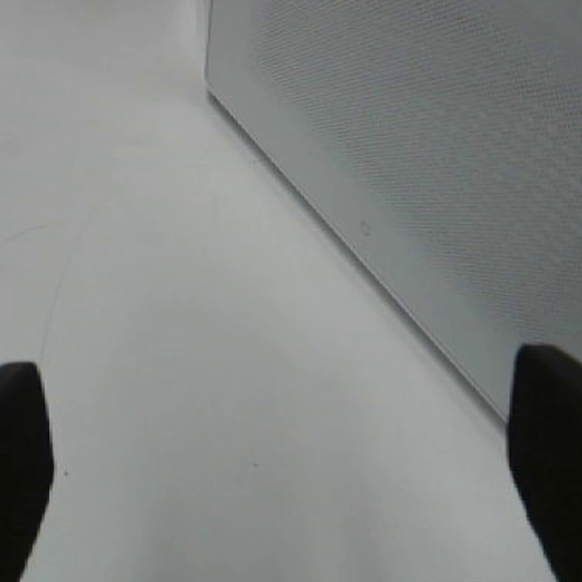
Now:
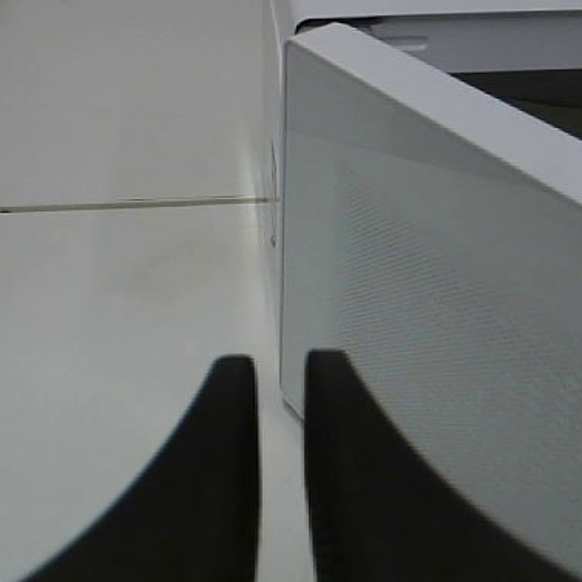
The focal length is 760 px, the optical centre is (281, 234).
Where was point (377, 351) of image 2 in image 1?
[291, 15]
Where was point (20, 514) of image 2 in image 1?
out of view
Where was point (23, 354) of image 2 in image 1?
out of view
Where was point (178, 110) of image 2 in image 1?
out of view
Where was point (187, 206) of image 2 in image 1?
out of view
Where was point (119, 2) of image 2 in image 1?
out of view
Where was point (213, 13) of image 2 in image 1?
out of view
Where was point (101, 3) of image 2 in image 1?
out of view
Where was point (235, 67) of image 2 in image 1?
out of view
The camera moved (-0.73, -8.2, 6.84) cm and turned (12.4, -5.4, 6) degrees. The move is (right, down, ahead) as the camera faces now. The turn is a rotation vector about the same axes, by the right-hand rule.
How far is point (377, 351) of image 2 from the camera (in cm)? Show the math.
Same point in image 1: (291, 15)
Lens distortion: small
Without the rotation = (291, 15) rotated by (-12.4, 5.4, -6) degrees = (348, 181)
Parallax in y = 181 - 351 = -170 px
Pixels from centre = 181 - 234 = -53 px
Depth = (focal length · move down - pixels from centre · move ahead) / parallax = (760 · (-8.2) - (-53) · 6.84) / (-170) = (-6232 - (-362.52)) / (-170) = -5869.48 / (-170) = 34.5 cm
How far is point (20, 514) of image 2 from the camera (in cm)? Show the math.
Same point in image 1: out of view, so can't triangulate
Depth ≈ 43.2 cm
